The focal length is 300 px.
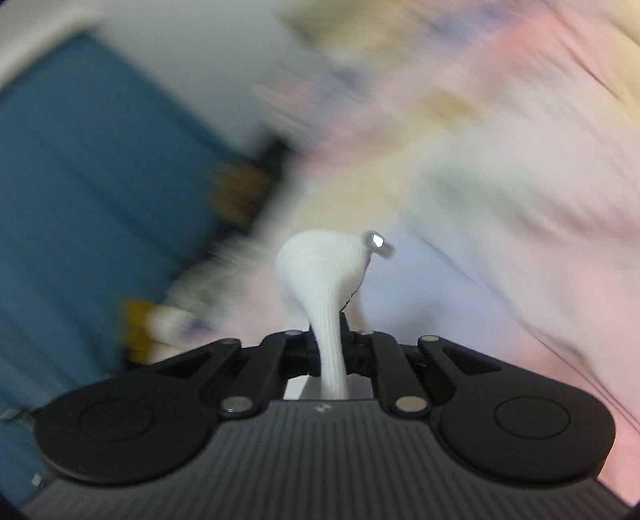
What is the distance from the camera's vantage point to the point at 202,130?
1797mm

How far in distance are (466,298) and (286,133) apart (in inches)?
36.79

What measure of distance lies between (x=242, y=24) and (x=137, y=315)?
1446mm

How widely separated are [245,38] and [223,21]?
0.168 metres

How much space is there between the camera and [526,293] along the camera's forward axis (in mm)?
204

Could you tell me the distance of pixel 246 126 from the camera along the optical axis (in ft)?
5.696

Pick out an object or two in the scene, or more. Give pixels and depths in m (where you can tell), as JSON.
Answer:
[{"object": "small metal ring", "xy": [378, 242]}, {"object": "pastel sheet", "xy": [499, 199], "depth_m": 0.249}]

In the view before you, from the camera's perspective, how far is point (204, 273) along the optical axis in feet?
3.715

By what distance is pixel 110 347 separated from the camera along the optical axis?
1.183 m

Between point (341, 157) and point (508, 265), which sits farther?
point (341, 157)

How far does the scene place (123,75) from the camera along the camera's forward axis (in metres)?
1.425

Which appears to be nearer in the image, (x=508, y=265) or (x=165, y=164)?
(x=508, y=265)

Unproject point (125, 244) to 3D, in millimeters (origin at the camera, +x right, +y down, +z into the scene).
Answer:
(-1099, -41, 1360)

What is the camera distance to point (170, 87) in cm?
160.0

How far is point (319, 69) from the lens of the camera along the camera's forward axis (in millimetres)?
735

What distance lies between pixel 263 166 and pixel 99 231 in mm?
997

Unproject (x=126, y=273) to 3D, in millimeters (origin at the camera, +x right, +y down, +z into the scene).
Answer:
(-1073, 119, 1336)

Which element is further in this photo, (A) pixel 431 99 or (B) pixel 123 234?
(B) pixel 123 234
